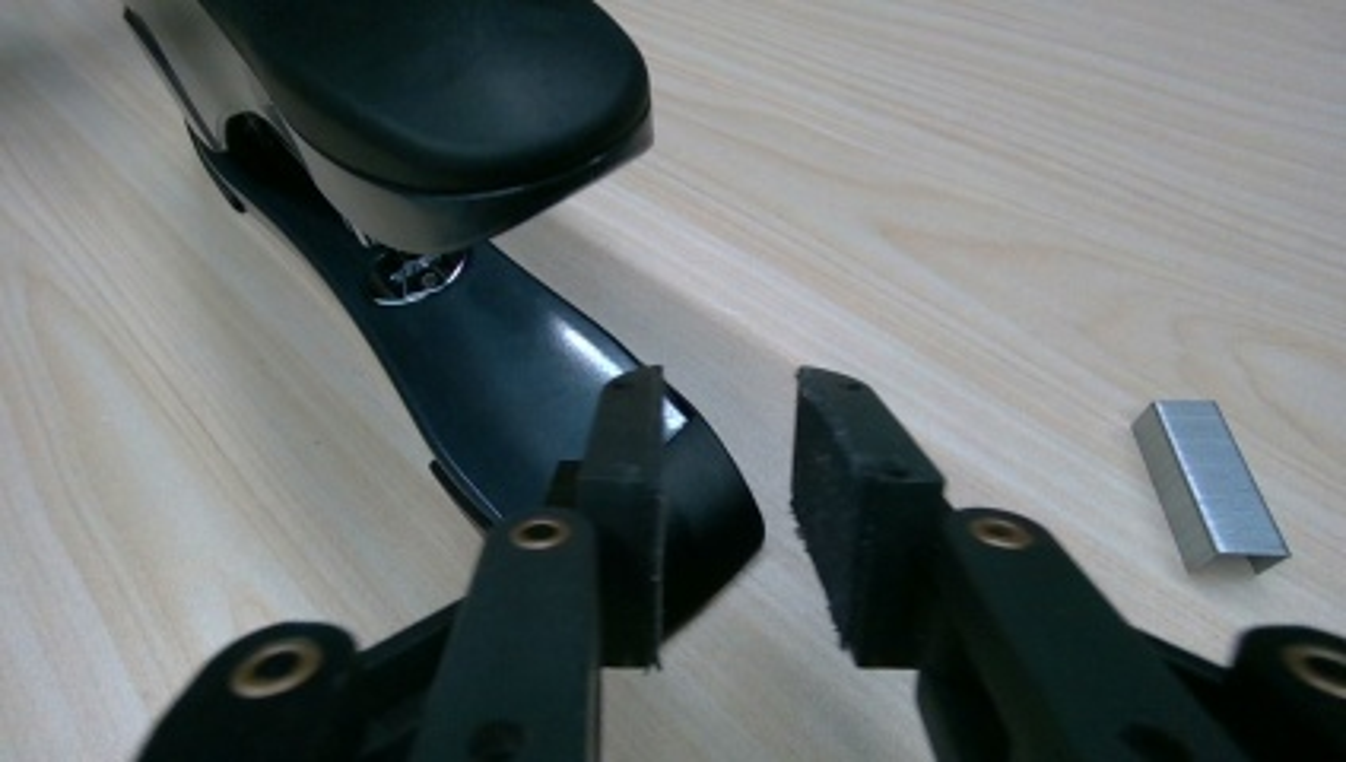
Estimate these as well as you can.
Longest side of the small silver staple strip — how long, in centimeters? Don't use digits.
Three centimetres
